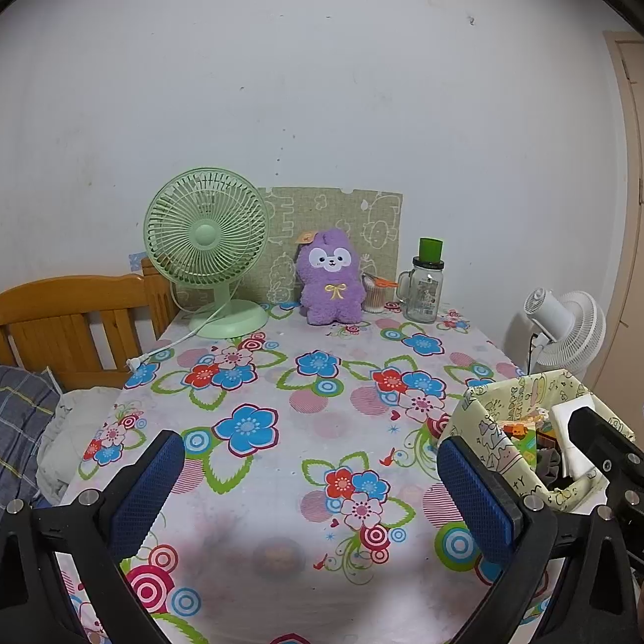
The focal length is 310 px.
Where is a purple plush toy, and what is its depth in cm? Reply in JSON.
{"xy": [332, 280], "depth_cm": 62.7}
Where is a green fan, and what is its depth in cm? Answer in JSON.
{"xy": [207, 243], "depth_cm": 46.0}
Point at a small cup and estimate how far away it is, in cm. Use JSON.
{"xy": [375, 295], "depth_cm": 69.2}
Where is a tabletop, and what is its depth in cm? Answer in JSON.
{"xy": [286, 397], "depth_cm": 43.4}
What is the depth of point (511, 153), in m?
0.596
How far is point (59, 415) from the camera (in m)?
0.561
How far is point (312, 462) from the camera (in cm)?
32.8
